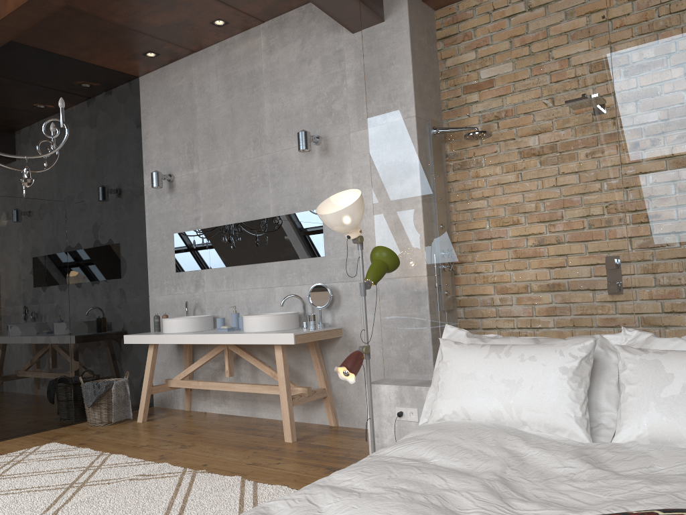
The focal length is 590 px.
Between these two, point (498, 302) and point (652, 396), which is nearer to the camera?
point (652, 396)

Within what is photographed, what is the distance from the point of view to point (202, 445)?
4.24 meters

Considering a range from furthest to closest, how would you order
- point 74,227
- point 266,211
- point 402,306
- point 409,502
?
point 74,227 → point 266,211 → point 402,306 → point 409,502

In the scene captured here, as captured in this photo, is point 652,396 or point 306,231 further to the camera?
point 306,231

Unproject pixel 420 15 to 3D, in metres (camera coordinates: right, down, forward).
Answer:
(0.45, -1.41, 3.46)

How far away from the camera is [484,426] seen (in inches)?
96.6

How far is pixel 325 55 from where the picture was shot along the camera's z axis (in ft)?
15.3

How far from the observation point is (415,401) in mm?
3224

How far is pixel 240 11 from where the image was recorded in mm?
4850

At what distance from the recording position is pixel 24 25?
4397 mm

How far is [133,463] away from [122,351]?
2081 millimetres

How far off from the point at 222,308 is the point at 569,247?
3.31m

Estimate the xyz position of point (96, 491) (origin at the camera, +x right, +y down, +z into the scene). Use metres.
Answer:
(-1.38, 1.31, 3.32)

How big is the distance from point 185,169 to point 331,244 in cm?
191

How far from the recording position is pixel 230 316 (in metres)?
5.30

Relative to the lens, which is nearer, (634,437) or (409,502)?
(409,502)

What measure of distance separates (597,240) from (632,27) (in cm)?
101

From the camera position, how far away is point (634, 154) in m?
2.78

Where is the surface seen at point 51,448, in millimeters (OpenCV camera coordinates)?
(-2162, 1413, 4403)

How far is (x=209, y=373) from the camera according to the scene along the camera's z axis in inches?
215

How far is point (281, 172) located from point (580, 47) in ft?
8.69

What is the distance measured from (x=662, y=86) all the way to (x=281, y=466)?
2.89m

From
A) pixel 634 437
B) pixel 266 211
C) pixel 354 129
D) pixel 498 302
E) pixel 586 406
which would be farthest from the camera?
pixel 266 211
